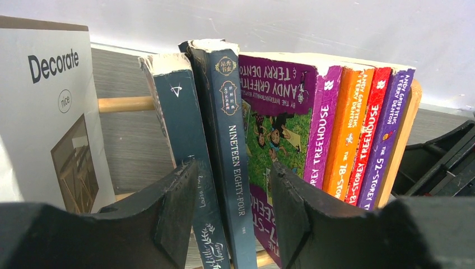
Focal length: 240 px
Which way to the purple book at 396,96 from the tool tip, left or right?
right
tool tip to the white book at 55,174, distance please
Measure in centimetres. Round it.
10 cm
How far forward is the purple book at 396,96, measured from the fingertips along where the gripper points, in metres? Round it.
0.06 m
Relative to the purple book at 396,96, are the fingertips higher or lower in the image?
lower
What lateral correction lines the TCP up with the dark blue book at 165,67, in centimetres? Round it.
left 4 cm
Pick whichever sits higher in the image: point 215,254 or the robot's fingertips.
the robot's fingertips
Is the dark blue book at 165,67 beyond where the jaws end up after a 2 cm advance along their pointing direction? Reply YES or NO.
YES
